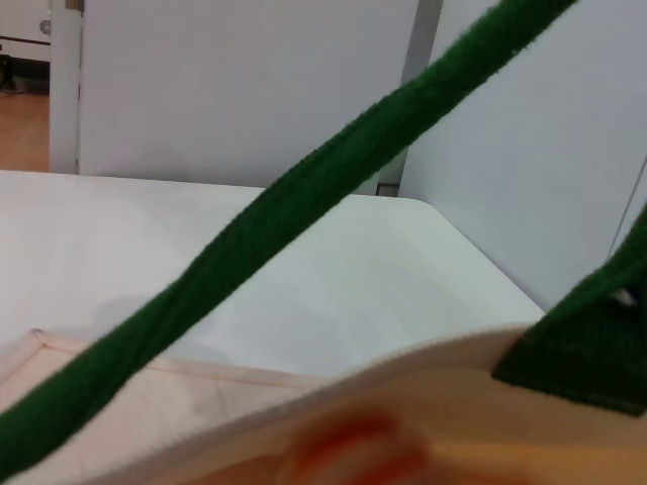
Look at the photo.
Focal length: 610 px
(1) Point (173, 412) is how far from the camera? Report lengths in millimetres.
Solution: It's 355 mm away.
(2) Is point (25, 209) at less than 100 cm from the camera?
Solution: yes
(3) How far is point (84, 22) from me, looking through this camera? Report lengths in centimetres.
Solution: The camera is 62.4 cm from point (84, 22).
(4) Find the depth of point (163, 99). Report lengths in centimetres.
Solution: 68.5 cm.
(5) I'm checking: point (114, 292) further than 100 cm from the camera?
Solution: no
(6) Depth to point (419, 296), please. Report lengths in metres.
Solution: Looks like 0.536 m.
